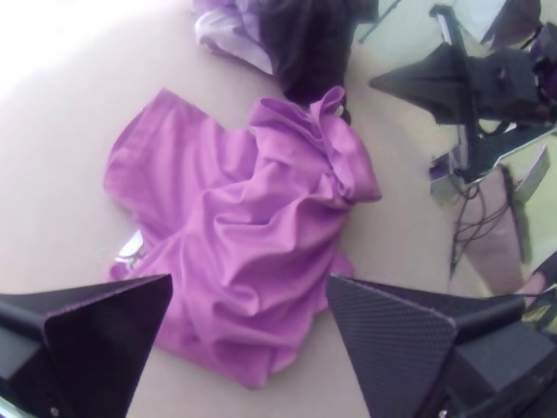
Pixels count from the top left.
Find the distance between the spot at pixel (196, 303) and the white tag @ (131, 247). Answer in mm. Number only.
79

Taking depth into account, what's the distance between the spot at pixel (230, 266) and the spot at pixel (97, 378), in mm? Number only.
152

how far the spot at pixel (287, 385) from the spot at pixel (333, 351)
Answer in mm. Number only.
69

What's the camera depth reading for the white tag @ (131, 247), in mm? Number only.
209

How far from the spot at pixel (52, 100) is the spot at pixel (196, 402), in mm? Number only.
351

